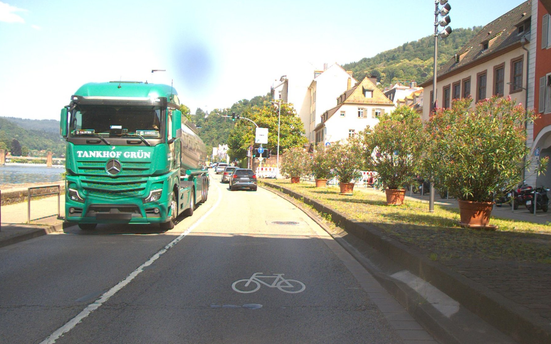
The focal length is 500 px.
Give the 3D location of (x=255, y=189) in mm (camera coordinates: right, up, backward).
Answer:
(-1393, -1179, -34231)

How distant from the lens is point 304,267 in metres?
8.16

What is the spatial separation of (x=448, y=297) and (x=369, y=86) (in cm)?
6872

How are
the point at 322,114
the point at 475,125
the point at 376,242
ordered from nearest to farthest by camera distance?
the point at 376,242, the point at 475,125, the point at 322,114

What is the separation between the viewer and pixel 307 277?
7298 millimetres

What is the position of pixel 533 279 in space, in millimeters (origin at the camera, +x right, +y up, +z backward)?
(2814, -1112, -5382)

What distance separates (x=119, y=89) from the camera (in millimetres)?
12405

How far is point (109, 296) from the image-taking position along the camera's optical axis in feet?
20.2

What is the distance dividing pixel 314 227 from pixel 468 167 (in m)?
4.78

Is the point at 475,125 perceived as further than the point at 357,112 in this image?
No

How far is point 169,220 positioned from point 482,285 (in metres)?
8.71

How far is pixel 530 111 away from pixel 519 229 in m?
2.58

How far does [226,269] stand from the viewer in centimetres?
797

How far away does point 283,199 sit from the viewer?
26213mm

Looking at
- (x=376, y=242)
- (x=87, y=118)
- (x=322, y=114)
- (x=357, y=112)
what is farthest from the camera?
(x=322, y=114)

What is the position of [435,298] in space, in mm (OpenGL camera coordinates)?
(1779, -1345, -5509)

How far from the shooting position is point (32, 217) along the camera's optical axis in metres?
14.5

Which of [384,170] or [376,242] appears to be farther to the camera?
[384,170]

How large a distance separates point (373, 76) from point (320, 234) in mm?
66231

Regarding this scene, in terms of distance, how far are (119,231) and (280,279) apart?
7063 mm

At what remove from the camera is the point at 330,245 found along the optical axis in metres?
10.7

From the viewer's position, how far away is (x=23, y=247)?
10399mm

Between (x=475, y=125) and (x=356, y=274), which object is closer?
(x=356, y=274)
